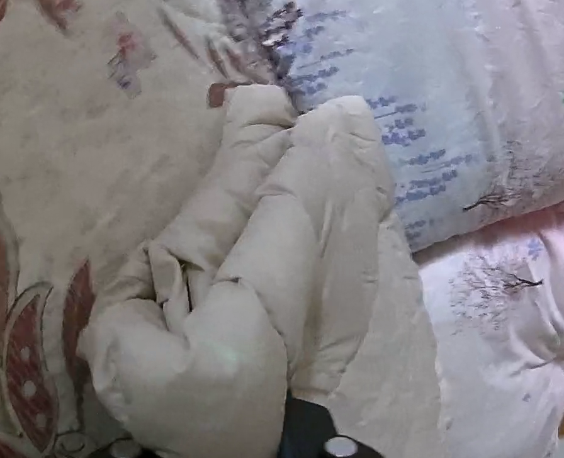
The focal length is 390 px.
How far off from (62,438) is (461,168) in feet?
1.171

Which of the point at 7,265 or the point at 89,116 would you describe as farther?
the point at 89,116

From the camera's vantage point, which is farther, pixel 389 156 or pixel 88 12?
pixel 389 156

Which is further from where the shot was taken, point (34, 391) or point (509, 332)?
point (509, 332)

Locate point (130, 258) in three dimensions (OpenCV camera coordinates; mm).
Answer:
(-46, 9, 112)

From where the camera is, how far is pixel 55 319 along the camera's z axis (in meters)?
0.087

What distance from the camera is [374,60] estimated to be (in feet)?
0.984

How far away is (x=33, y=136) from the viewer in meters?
0.092

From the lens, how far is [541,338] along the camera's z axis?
415mm

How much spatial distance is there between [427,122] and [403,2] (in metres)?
0.107

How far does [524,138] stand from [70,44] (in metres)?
0.373

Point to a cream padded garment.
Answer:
[269, 270]

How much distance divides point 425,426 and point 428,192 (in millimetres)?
230

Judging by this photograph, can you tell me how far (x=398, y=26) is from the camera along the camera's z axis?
0.941 ft

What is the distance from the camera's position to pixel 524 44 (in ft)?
0.930

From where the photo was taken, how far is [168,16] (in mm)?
185

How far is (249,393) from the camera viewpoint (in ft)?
0.245

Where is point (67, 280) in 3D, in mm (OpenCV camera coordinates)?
(-58, 13, 93)
